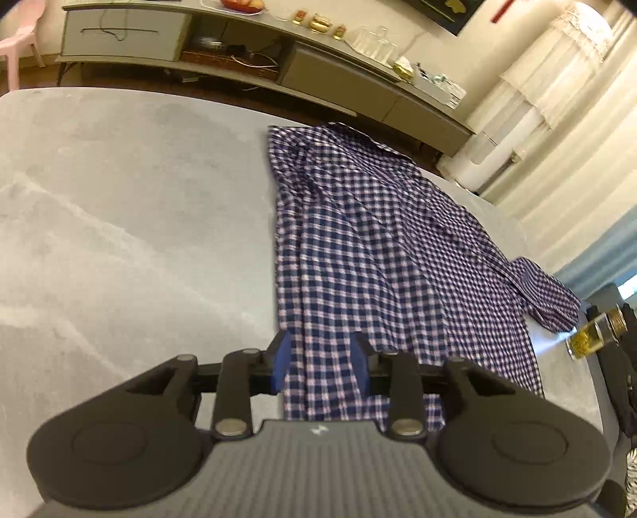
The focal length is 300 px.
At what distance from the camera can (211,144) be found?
29.8cm

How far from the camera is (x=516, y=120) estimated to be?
1273mm

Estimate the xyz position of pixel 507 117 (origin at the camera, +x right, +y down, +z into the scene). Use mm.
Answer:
(1102, -903, 1300)

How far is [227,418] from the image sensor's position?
0.063 metres

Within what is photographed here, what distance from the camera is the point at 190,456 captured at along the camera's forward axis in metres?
0.049

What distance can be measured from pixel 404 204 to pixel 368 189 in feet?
0.232

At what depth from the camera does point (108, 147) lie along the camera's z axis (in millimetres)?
231

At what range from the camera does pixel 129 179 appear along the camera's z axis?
225 mm

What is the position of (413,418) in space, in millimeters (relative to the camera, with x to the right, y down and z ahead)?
(23, 35, 63)

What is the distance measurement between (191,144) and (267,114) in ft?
0.492

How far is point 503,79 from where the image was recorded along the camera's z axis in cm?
122.3

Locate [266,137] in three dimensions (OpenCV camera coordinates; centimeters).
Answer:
(-6.6, -17.2, 34.9)

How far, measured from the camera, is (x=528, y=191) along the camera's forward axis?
1.482 meters

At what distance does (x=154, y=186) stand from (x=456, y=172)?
181.7 centimetres

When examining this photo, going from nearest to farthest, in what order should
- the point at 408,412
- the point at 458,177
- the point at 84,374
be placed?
the point at 408,412 < the point at 84,374 < the point at 458,177

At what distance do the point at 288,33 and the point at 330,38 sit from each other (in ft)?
1.047

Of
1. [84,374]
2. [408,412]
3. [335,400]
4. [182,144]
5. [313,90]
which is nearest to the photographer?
[408,412]

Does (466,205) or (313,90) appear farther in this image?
(313,90)

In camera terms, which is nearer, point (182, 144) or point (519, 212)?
point (182, 144)

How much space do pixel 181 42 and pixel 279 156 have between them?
1076 millimetres

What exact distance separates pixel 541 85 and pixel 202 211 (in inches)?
73.37

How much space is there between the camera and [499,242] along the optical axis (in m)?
0.513

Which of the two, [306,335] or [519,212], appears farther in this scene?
[519,212]
